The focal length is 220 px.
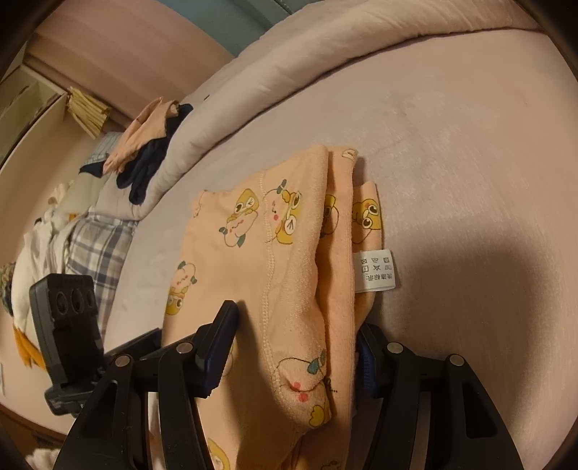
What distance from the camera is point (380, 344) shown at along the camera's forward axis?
7.1cm

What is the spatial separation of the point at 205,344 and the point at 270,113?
26.3cm

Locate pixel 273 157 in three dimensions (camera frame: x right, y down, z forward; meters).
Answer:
(-0.012, -0.081, 0.191)

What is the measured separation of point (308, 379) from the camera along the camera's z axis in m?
0.065

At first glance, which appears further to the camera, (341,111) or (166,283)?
(166,283)

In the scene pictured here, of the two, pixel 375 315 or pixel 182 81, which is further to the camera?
pixel 182 81

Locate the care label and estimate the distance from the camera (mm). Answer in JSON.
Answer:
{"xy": [375, 269], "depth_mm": 84}

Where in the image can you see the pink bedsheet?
(469, 162)

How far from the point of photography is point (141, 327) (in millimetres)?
245

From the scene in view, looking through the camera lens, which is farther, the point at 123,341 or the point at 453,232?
the point at 123,341

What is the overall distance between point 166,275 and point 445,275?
27.8cm

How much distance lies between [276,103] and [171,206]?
25.0 cm

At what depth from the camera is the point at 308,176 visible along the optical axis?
9.9 cm

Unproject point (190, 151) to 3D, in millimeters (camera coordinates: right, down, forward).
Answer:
(-164, -160, 326)

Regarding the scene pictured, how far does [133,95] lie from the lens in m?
0.630

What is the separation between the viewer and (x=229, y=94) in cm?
24.9

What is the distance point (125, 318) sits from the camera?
315 mm

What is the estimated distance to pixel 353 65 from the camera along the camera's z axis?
174mm

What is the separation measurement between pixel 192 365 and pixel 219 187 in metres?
0.210
